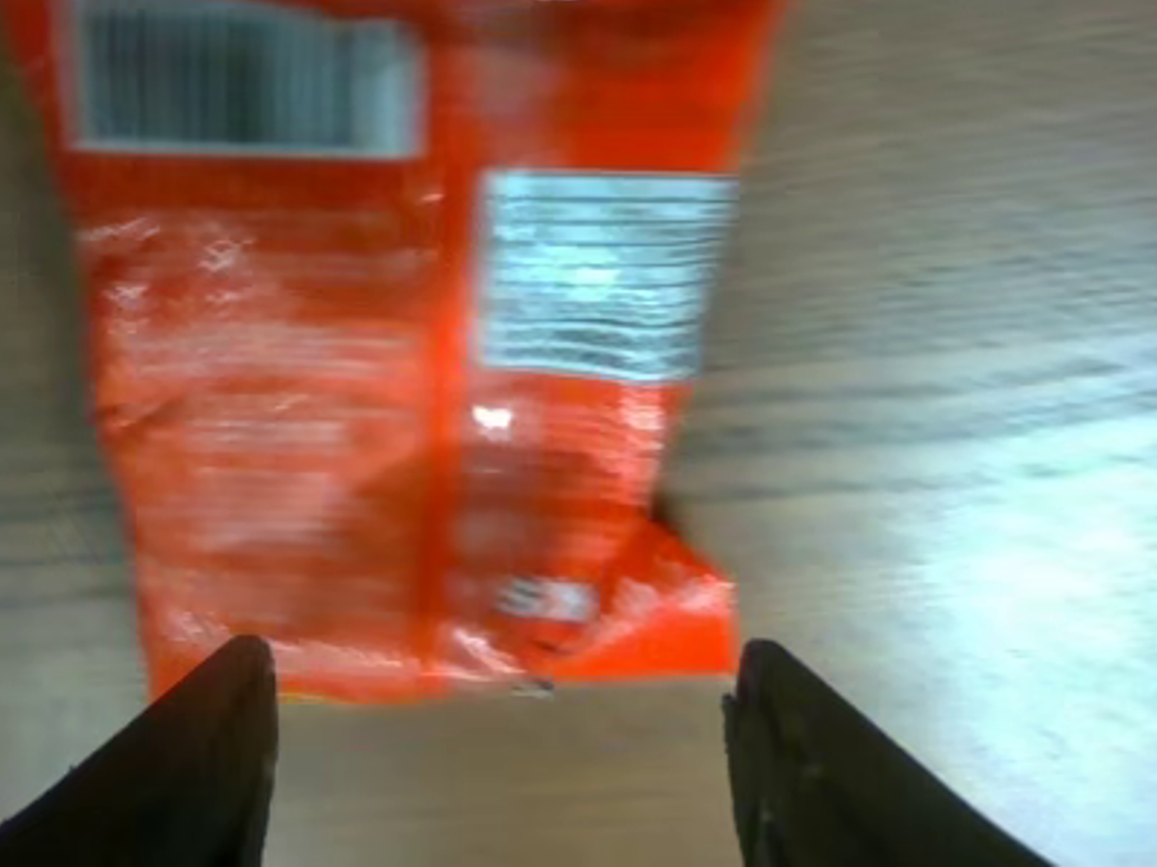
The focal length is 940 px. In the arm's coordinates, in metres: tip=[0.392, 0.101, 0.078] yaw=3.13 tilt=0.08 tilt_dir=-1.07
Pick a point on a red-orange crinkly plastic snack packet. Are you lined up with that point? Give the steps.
Red-orange crinkly plastic snack packet: pixel (395, 143)
Where the gripper would land: (516, 421)
Error right in the image ≈ -0.018 m
Error up in the image ≈ 0.045 m
Image right, in the arm's axes = (cos(yaw), sin(yaw)) = (cos(3.13), sin(3.13)) = (-1.000, 0.012)
Image up, in the arm's axes = (-sin(yaw), cos(yaw)) = (-0.012, -1.000)
Move = error right × image right + error up × image up = -0.018 × (-1.000, 0.012) + 0.045 × (-0.012, -1.000) = (0.017, -0.045) m
Goal = tip + move = (0.392, 0.101) + (0.017, -0.045) = (0.409, 0.056) m
Length of the move = √(0.017² + (-0.045)²) = 0.048 m
Lined up (within 0.02 m)? 0.048 ≥ 0.02, so no
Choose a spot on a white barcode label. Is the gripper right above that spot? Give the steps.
White barcode label: pixel (207, 71)
Where the gripper would land: (516, 421)
Error right in the image ≈ -0.046 m
Error up in the image ≈ 0.055 m
Image right, in the arm's axes = (cos(yaw), sin(yaw)) = (cos(3.13), sin(3.13)) = (-1.000, 0.012)
Image up, in the arm's axes = (-sin(yaw), cos(yaw)) = (-0.012, -1.000)
Move = error right × image right + error up × image up = -0.046 × (-1.000, 0.012) + 0.055 × (-0.012, -1.000) = (0.045, -0.056) m
Goal = tip + move = (0.392, 0.101) + (0.045, -0.056) = (0.437, 0.045) m
Length of the move = √(0.045² + (-0.056)²) = 0.072 m
Lined up (within 0.02 m)? 0.072 ≥ 0.02, so no
